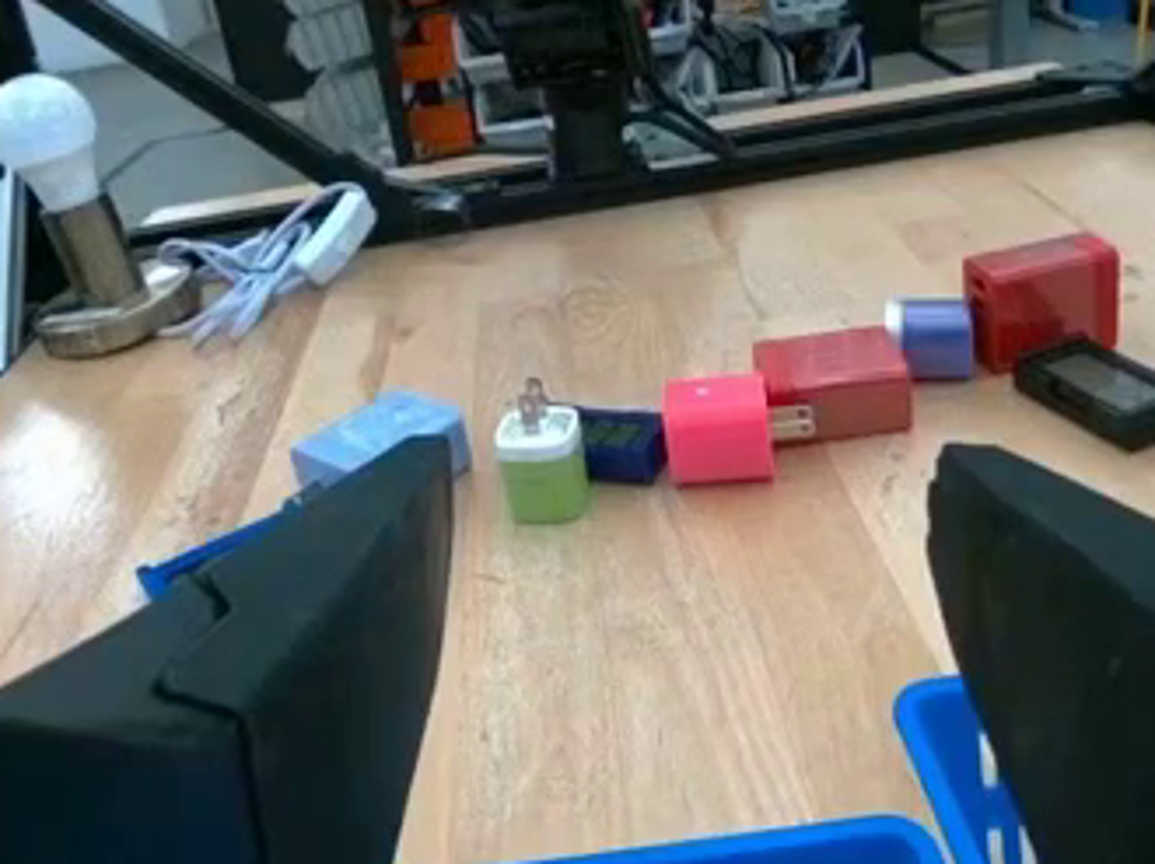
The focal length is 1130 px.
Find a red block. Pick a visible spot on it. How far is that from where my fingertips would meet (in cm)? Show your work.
Where the fingertips would meet: pixel (685, 478), depth ≈ 10.9 cm
Red block: pixel (1041, 285), depth ≈ 45.3 cm
Forward = object depth − fingertip depth = 45.3 − 10.9 = 34.4 cm
Right of the fingertips ≈ 17.7 cm
Down from the fingertips ≈ -1.9 cm
Total distance = √(forward² + right² + down²) = √(34.4² + 17.7² + (-1.9)²) = 38.7 cm
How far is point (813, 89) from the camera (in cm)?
245.5
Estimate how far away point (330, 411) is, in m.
0.533
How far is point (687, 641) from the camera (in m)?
0.348
